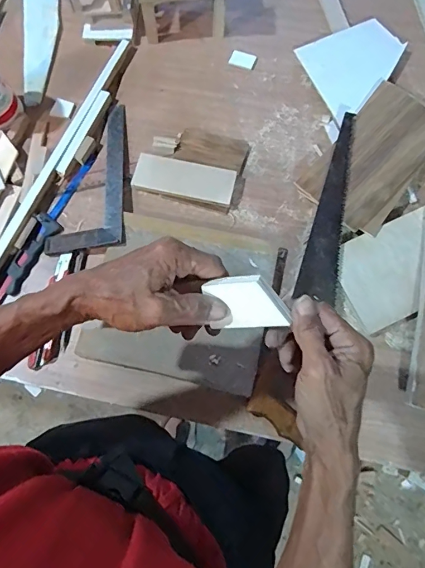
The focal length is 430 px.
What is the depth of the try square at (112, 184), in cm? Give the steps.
Edges: (123, 105), (49, 255)
Real span ≈ 25.1 cm
Span in pixels = sqrt((123 - 49)^2 + (255 - 105)^2) = 167 px
Distance from the camera = focal length * real span / span in pixels = 430 * 25.1 / 167 = 64.6 cm
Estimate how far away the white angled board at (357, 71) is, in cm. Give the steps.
Edges: (320, 97), (407, 44)
Real span ≈ 16.3 cm
Span in pixels = sqrt((407 - 320)^2 + (97 - 44)^2) = 102 px
Distance from the camera = focal length * real span / span in pixels = 430 * 16.3 / 102 = 68.7 cm
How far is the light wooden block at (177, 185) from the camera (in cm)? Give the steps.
Edges: (134, 168), (233, 192)
Real span ≈ 15.0 cm
Span in pixels = sqrt((233 - 134)^2 + (192 - 168)^2) = 102 px
Distance from the camera = focal length * real span / span in pixels = 430 * 15.0 / 102 = 63.2 cm
